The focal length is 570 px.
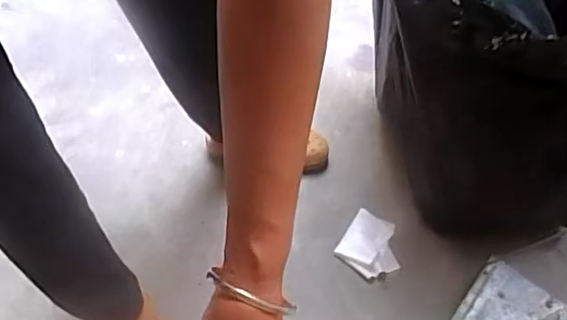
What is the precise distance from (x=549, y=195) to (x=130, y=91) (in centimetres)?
86.2

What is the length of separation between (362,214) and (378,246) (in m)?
0.063

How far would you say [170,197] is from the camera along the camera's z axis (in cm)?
106.0

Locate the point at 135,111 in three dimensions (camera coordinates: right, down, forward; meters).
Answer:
(-0.316, -0.103, 1.217)

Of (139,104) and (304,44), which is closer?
(304,44)

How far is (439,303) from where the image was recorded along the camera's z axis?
0.853 m

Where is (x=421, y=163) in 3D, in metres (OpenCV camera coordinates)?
(0.221, 0.005, 0.911)

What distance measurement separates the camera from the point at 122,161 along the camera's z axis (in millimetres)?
1123

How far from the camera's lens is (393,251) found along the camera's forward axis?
3.064ft

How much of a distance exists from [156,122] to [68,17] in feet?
1.779

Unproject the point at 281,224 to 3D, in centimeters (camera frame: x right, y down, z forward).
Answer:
(-0.1, 3.9, 34.2)

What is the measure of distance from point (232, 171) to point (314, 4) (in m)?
0.111

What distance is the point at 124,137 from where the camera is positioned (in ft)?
3.839

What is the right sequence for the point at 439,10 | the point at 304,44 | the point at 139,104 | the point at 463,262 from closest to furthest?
the point at 304,44 → the point at 439,10 → the point at 463,262 → the point at 139,104

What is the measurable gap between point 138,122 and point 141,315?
1.580 ft

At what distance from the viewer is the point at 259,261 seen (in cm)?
33.7

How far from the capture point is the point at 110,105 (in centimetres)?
123.1

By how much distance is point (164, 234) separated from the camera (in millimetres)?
1005

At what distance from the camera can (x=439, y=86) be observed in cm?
76.6

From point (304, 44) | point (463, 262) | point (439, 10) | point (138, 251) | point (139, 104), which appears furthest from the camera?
point (139, 104)

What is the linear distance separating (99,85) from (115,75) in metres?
0.042

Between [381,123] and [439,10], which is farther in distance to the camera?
[381,123]
